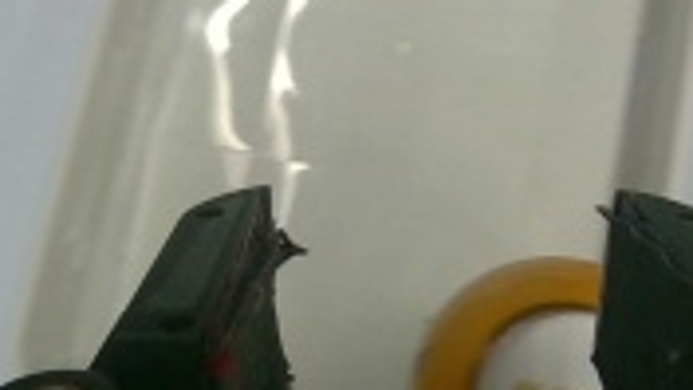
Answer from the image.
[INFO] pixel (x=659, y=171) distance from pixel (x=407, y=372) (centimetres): 11.3
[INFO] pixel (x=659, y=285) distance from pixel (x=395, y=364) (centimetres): 21.8
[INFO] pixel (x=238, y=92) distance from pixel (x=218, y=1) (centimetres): 3.9
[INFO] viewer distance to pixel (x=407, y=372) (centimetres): 29.7
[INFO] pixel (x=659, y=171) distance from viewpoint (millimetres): 298
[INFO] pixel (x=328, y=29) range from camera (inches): 13.0
